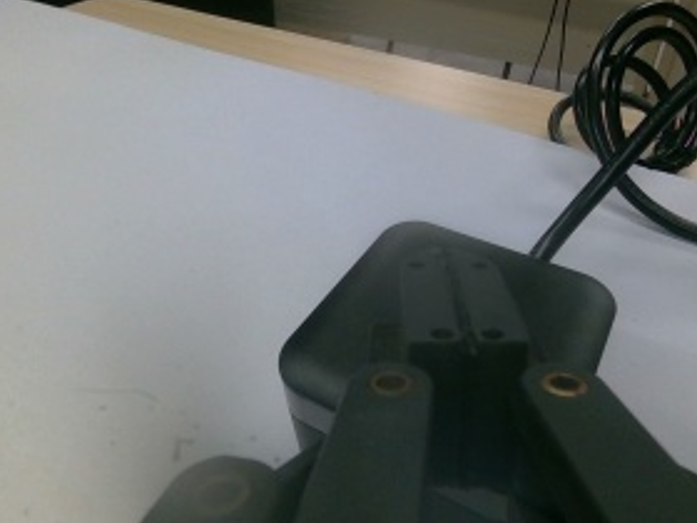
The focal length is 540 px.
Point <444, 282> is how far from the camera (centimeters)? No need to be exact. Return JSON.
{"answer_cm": 9}
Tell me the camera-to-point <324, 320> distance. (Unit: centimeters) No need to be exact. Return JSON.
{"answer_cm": 12}
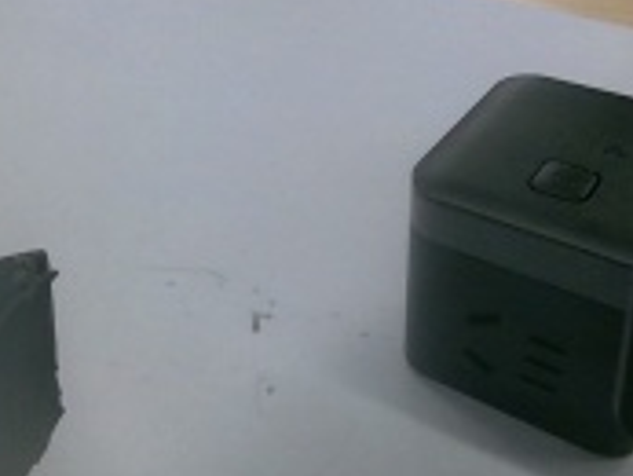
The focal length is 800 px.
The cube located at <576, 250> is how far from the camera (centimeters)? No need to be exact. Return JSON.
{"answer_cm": 15}
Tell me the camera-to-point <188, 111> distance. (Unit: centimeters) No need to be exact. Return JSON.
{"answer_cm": 31}
